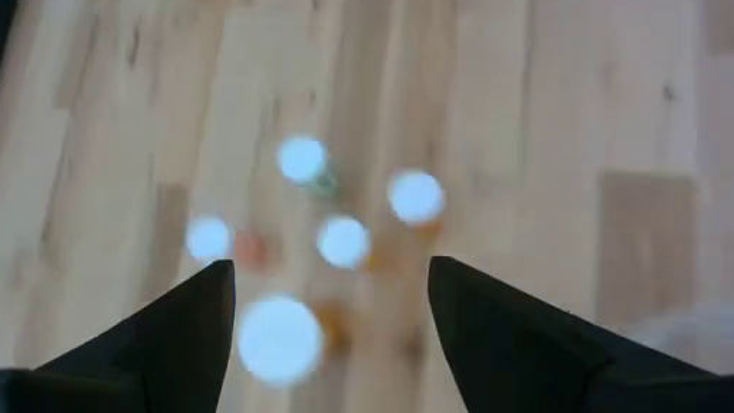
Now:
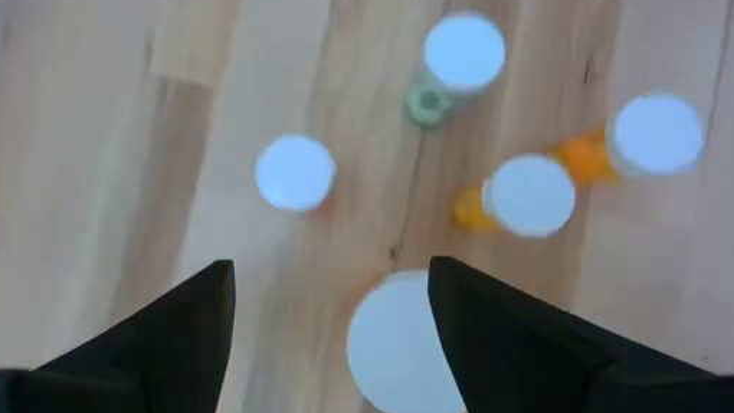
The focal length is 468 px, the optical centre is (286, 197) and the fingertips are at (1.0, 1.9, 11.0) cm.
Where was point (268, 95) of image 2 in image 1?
[223, 187]
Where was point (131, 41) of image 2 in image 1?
[140, 161]
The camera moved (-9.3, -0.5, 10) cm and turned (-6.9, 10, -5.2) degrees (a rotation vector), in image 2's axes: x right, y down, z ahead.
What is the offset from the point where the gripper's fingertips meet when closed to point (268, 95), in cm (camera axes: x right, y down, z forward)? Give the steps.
Same point in image 1: (223, 187)
Lens distortion: small
Without the rotation = (223, 187) rotated by (6.9, -10, 5.2) degrees = (140, 119)
Disparity in x = 140 - 268 = -128 px
Pixels from centre = 140 - 286 = -146 px
Depth = (focal length * move right - pixels from centre * move ahead) / disparity = (468 * (-9.3) - (-146) * 10) / (-128) = (-4352.4 - (-1460)) / (-128) = -2892.4 / (-128) = 22.6 cm
Right of the camera = (x - centre x) * depth / focal length = (268 - 286) * 22.6 / 468 = -0.9 cm
Down from the camera = (y - centre y) * depth / focal length = (95 - 197) * 22.6 / 468 = -4.9 cm
From the fingertips = (right, down, depth) - fingertips = (-0.9, -4.9, 22.6) - (1.0, 1.9, 11.0) = (-1.9, -6.8, 11.6) cm
Between the fingers? no
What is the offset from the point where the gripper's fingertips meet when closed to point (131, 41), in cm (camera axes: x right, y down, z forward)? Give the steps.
Same point in image 1: (140, 161)
Lens distortion: small
Without the rotation = (140, 161) rotated by (6.9, -10, 5.2) degrees = (47, 80)
Disparity in x = 47 - 131 = -84 px
Pixels from centre = 47 - 286 = -239 px
Depth = (focal length * move right - pixels from centre * move ahead) / disparity = (468 * (-9.3) - (-239) * 10) / (-84) = (-4352.4 - (-2390)) / (-84) = -1962.4 / (-84) = 23.4 cm
Right of the camera = (x - centre x) * depth / focal length = (131 - 286) * 23.4 / 468 = -7.8 cm
Down from the camera = (y - centre y) * depth / focal length = (41 - 197) * 23.4 / 468 = -7.8 cm
From the fingertips = (right, down, depth) - fingertips = (-7.8, -7.8, 23.4) - (1.0, 1.9, 11.0) = (-8.8, -9.7, 12.4) cm
Between the fingers? no
